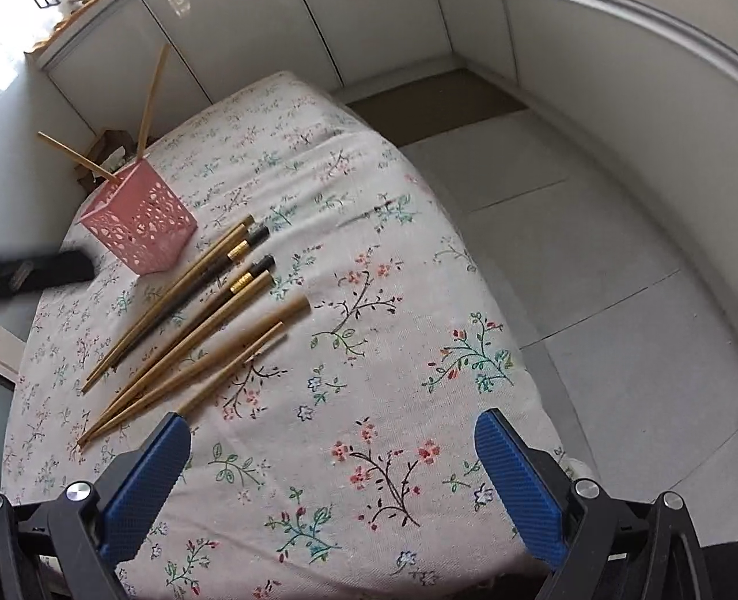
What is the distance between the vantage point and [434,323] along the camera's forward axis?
0.643 feet

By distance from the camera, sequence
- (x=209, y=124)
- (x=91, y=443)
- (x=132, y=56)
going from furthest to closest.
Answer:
(x=132, y=56) > (x=209, y=124) > (x=91, y=443)

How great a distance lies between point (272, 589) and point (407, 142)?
0.93 meters

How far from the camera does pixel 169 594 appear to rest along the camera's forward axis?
0.14 metres

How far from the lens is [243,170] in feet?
1.27

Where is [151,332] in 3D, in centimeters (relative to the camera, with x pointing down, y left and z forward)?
(2.8, 19.3, 27.3)

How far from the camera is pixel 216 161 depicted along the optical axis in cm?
43.4

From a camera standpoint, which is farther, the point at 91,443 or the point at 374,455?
the point at 91,443

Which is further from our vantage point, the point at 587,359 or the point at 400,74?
the point at 400,74

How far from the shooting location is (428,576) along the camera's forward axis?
122mm

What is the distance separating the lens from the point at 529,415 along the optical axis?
0.15 m

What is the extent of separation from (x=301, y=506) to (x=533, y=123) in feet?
3.16

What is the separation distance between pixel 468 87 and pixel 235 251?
1023 mm

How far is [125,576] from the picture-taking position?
14.4 centimetres

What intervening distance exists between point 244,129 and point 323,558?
0.53m

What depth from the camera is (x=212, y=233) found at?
0.33m

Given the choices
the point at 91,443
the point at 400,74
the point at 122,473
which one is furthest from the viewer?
the point at 400,74

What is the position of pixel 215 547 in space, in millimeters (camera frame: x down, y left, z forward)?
(140, 84, 152)

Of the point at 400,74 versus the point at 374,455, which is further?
the point at 400,74

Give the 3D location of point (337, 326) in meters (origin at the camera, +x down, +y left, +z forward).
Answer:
(0.016, 0.019, 0.216)

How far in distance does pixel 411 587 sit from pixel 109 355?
32.0cm

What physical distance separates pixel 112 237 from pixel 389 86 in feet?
3.53

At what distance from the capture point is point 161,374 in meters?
0.24
